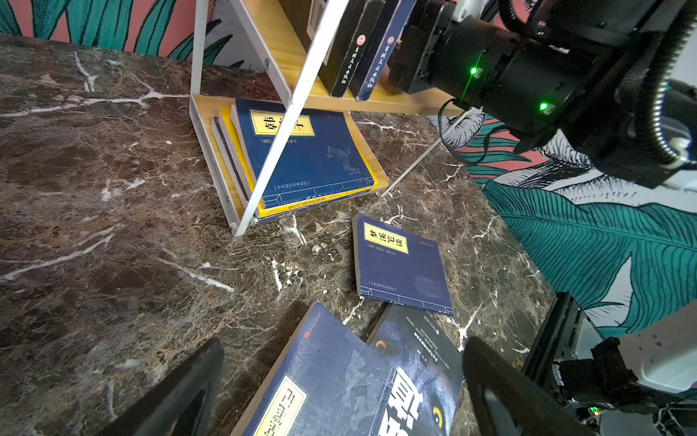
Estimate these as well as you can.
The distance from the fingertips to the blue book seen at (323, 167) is 275 millimeters.
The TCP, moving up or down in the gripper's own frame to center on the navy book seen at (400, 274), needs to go 171 millimeters down.
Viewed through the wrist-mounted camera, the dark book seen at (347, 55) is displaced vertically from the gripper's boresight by 101 millimeters up.
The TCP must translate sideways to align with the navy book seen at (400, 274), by 98 millimeters right.
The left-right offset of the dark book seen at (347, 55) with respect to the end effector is 7 millimeters right.
